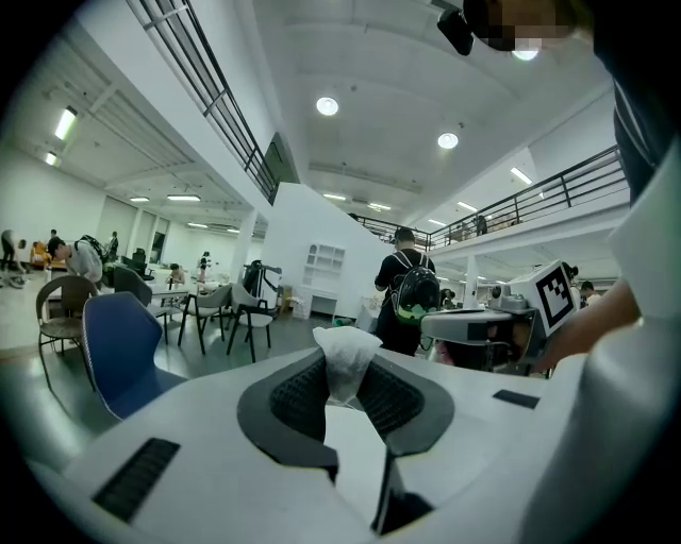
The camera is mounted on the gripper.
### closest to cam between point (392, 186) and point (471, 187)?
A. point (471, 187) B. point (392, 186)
A.

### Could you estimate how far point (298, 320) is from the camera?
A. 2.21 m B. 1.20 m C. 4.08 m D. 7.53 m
C.

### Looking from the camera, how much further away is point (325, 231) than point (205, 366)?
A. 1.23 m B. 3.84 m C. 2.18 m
B.

